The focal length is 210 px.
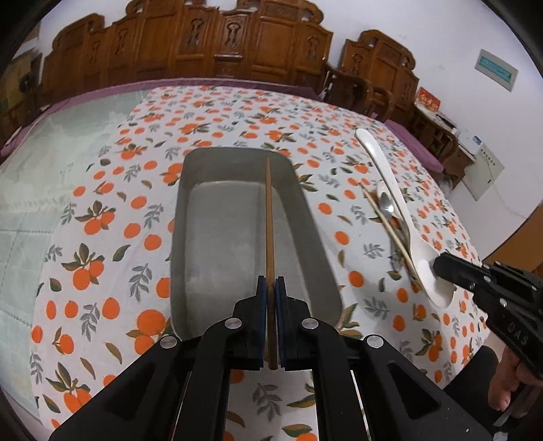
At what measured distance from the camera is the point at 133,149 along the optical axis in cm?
27.2

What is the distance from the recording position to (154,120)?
337 millimetres

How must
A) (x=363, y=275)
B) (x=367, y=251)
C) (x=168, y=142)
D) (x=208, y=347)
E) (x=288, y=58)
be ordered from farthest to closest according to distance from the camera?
1. (x=288, y=58)
2. (x=168, y=142)
3. (x=367, y=251)
4. (x=363, y=275)
5. (x=208, y=347)

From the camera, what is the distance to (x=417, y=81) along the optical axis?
1009 millimetres

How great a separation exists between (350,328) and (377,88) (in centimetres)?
101.7

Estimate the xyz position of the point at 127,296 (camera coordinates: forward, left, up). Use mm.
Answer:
(155, 135, -61)

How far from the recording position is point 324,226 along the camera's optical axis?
0.259 metres

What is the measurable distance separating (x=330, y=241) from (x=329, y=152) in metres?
0.216

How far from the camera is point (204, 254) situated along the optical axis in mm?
199

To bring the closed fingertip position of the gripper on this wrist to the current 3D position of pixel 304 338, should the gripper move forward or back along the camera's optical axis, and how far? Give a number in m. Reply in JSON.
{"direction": "back", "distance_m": 0.057}

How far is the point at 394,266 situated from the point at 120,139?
0.500 meters

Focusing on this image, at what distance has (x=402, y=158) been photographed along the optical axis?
1.624ft

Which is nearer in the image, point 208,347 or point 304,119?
point 208,347

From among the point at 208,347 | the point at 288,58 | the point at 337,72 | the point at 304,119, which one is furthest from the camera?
the point at 288,58

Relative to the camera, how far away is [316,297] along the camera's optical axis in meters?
0.181

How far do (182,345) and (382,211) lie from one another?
316 mm

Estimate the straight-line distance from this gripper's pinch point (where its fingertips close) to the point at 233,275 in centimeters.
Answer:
7.2

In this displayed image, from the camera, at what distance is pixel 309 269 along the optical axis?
0.651 feet

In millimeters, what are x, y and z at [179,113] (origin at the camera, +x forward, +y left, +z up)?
(369, 198, 255)

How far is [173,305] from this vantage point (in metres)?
0.126

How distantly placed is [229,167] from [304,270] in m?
0.151

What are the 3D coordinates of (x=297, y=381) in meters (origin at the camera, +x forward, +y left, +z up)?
(0.147, -0.023, -0.131)

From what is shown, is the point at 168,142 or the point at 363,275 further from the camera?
the point at 168,142

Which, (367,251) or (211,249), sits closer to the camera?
(211,249)

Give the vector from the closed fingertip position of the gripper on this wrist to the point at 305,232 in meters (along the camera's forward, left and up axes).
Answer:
(0.073, -0.034, 0.033)

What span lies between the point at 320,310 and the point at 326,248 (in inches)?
3.45

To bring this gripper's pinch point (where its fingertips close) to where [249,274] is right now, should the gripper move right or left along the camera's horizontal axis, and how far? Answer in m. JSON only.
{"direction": "left", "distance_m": 0.020}
